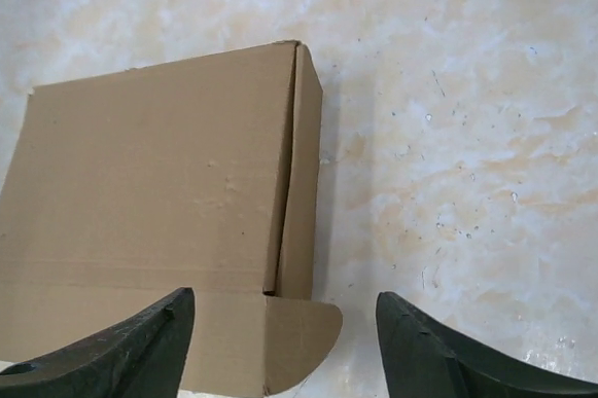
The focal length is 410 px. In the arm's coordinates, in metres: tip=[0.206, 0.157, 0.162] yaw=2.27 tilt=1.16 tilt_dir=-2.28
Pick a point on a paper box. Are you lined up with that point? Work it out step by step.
Paper box: at (160, 179)
Going straight down, the gripper lands at: (358, 328)
Error right in the image ≈ -0.118 m
Error up in the image ≈ 0.099 m
Image right, in the arm's axes = (cos(yaw), sin(yaw)) = (cos(2.27), sin(2.27)) = (-0.644, 0.765)
Image up, in the arm's axes = (-sin(yaw), cos(yaw)) = (-0.765, -0.644)
Move = error right × image right + error up × image up = -0.118 × (-0.644, 0.765) + 0.099 × (-0.765, -0.644) = (0.000, -0.154) m
Goal = tip + move = (0.206, 0.157) + (0.000, -0.154) = (0.206, 0.003) m
Distance to move = √(0.000² + (-0.154)²) = 0.154 m
Lined up (within 0.02 m)? 0.154 ≥ 0.02, so no
